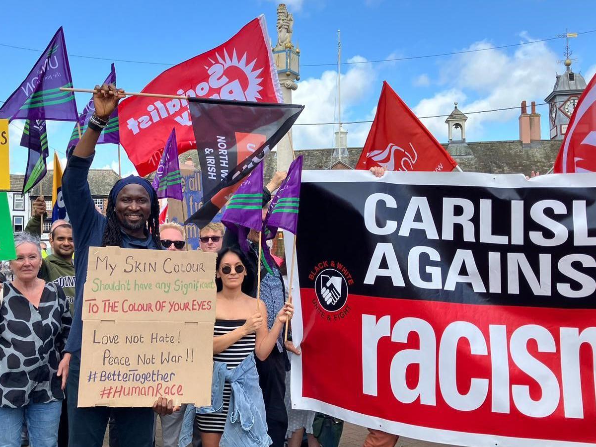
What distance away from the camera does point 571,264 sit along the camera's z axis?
146 inches

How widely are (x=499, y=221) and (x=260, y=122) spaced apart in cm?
161

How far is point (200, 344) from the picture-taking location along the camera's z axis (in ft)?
10.0

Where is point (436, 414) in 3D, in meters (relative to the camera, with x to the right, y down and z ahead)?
(0.85, 1.17, 3.75)

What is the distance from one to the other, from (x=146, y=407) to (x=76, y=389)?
14.2 inches

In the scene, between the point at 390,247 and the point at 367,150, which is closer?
the point at 390,247

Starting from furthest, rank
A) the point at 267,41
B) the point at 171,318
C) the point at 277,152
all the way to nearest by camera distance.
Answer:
the point at 277,152 > the point at 267,41 > the point at 171,318

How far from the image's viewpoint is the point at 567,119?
2551 inches

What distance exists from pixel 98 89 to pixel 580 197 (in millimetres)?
2881

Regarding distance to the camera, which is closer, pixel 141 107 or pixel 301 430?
pixel 301 430

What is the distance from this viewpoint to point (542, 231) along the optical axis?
12.4 feet

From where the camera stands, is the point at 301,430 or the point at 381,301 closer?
the point at 381,301

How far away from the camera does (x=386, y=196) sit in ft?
13.1

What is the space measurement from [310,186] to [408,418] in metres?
1.62

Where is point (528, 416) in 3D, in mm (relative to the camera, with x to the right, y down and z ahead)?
(1360, 1143, 3635)

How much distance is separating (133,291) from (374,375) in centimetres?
171

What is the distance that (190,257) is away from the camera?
3098 millimetres

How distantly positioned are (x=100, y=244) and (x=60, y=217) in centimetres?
292

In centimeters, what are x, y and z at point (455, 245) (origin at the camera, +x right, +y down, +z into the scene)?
(99, 14, 387)

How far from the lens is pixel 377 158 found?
16.8ft

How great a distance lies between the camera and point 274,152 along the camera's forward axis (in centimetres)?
4281

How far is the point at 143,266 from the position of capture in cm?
299

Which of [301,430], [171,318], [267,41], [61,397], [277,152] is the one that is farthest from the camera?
[277,152]
